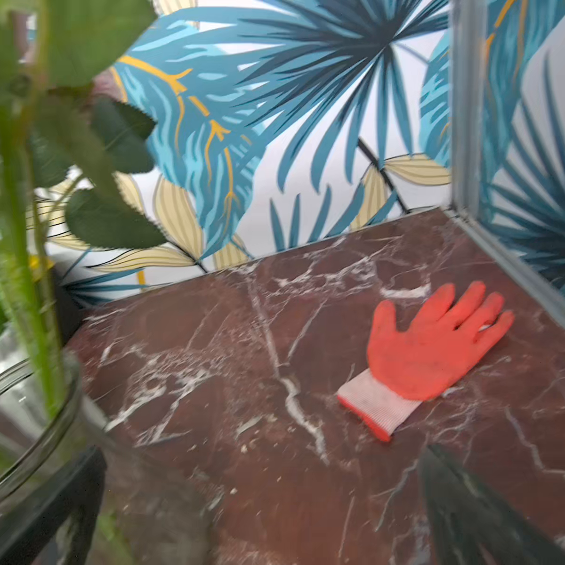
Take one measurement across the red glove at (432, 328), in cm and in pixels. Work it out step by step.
Physical size ≈ 22.1 cm
Edges: (348, 407), (482, 283)
Size in pixels = √((482 - 348)² + (407 - 283)²) = 183 px
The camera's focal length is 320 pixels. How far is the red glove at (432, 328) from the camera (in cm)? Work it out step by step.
Distance = focal length × physical size / size in pixels = 320 × 22.1 / 183 = 38.6 cm
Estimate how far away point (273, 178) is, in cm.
61.4
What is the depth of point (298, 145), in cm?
58.2
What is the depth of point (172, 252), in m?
0.702
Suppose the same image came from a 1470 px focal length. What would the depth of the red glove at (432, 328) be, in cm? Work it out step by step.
Distance = focal length × physical size / size in pixels = 1470 × 22.1 / 183 = 177.5 cm
